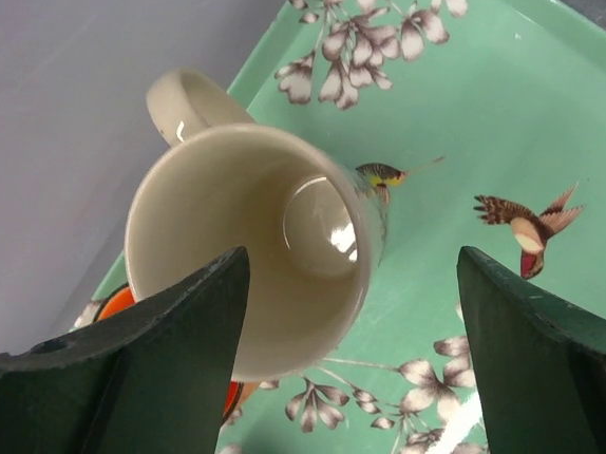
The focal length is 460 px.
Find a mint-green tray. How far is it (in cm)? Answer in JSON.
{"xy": [591, 137], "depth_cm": 26.9}
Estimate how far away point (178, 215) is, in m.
0.185
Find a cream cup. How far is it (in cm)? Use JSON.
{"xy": [253, 233], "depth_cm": 24.8}
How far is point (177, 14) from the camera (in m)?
0.241
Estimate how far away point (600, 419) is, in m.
0.063
